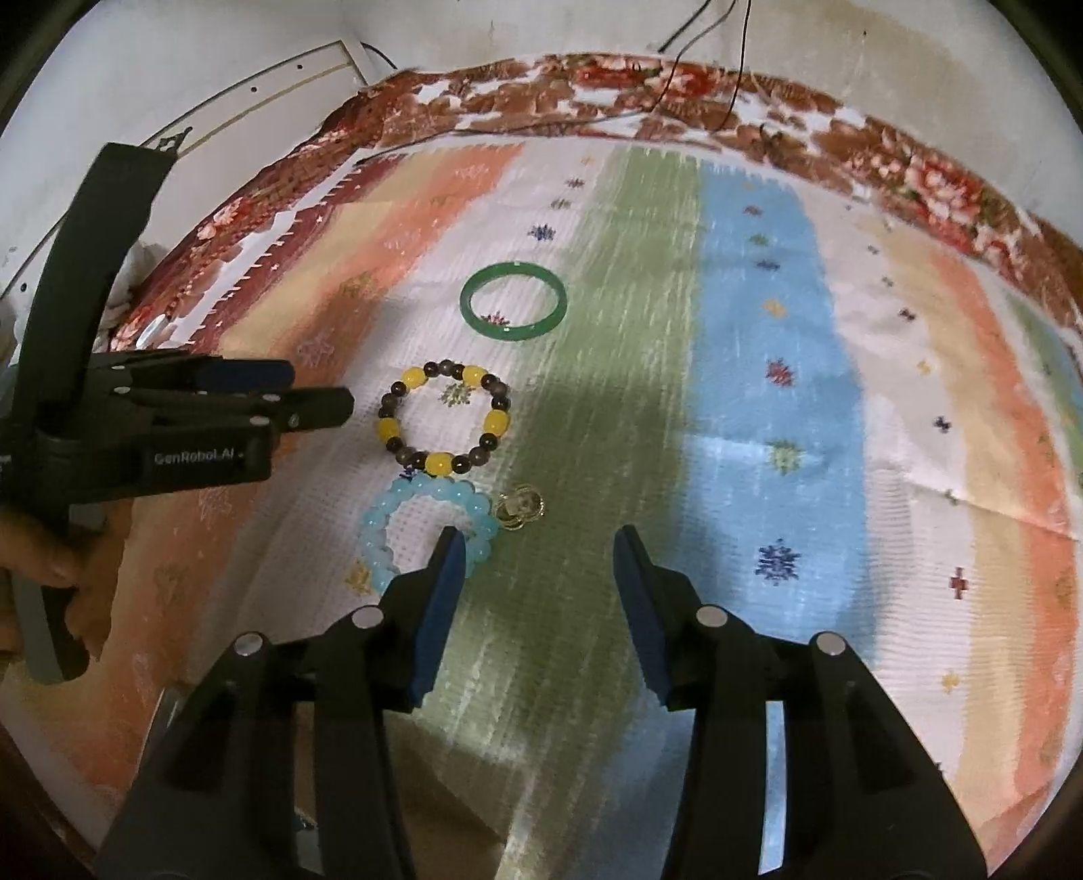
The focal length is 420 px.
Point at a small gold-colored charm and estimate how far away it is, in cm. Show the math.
Location: (516, 508)
Edges: (497, 518), (540, 495)
Size in the image = √((540 − 497)² + (518 − 495)²) = 49 px
True size ≈ 2.4 cm
Depth = focal length × true size ÷ size in the image = 420 × 2.4 ÷ 49 = 20.6 cm
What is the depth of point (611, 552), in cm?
18.4
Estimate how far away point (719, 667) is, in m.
0.062
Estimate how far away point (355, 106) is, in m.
0.640
